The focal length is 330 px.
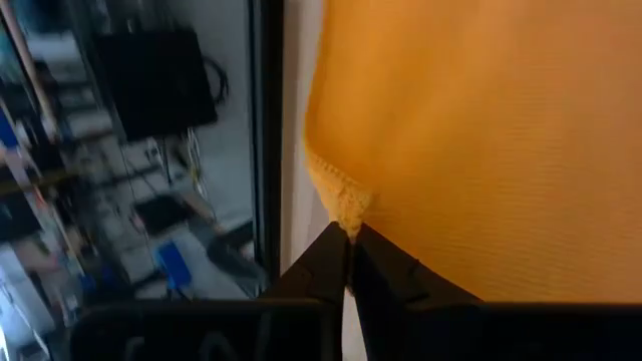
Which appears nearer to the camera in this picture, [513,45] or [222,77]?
[513,45]

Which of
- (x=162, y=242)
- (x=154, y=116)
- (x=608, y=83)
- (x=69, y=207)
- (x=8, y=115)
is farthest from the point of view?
(x=162, y=242)

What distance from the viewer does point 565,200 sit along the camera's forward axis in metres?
0.132

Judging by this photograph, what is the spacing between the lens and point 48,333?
3.170m

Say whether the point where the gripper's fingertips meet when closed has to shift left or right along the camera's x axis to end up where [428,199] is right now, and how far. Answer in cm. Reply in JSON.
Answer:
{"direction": "right", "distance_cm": 4.5}

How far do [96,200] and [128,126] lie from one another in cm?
180.3

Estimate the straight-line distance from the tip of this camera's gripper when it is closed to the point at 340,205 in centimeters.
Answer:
1.3

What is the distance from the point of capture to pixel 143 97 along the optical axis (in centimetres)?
180.7

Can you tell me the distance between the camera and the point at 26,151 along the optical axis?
240.8cm

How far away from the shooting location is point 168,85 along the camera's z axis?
6.165 feet

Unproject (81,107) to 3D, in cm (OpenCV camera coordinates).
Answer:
(-194.0, -60.6, 257.6)

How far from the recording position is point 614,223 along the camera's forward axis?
0.407ft

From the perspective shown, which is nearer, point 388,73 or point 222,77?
point 388,73

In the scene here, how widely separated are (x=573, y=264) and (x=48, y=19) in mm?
3257

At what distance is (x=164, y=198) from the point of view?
2.970 meters

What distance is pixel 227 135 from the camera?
2.094m

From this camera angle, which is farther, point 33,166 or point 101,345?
point 33,166

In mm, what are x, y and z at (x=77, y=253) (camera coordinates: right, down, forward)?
(-2414, 687, 3153)

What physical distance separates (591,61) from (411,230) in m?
0.105

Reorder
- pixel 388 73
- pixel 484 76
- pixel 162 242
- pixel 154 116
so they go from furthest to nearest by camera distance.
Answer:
pixel 162 242
pixel 154 116
pixel 388 73
pixel 484 76

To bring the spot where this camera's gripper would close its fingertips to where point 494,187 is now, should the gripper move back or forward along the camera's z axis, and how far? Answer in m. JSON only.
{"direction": "forward", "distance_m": 0.039}

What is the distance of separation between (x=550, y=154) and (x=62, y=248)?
398.6 centimetres

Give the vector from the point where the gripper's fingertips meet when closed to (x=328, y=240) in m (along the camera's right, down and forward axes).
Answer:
(-0.009, -0.004, -0.021)

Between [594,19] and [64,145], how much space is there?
11.126 ft

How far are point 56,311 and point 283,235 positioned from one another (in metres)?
4.051

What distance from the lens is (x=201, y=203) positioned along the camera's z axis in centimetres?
283.0

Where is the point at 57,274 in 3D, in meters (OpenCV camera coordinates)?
(-2.589, 0.886, 3.126)
